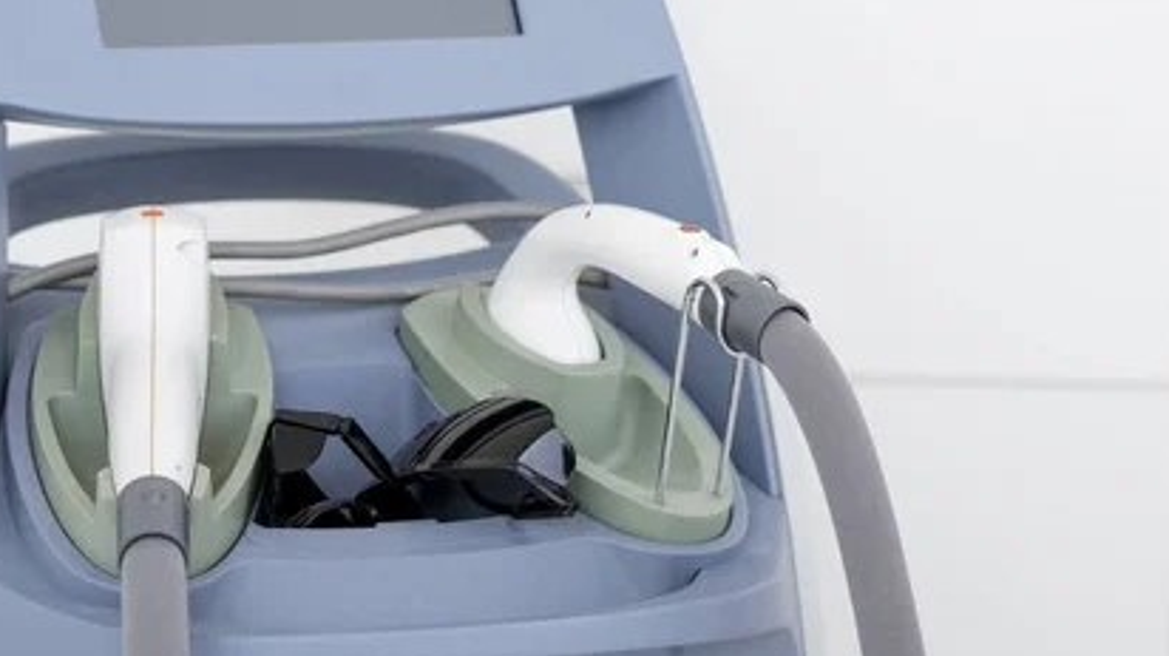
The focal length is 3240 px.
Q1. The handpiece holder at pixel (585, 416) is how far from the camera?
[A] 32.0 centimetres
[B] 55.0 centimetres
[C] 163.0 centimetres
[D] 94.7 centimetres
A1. C

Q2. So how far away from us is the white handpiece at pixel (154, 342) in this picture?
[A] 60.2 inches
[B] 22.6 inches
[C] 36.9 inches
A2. A

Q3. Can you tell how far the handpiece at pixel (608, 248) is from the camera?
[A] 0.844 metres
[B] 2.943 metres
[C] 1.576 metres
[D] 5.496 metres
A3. C

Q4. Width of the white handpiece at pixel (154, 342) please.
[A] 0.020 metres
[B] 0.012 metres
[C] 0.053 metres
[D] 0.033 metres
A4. C

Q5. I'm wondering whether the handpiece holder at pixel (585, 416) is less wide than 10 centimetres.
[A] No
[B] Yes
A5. B

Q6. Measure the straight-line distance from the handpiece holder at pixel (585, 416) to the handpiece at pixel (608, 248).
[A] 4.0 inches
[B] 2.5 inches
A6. A

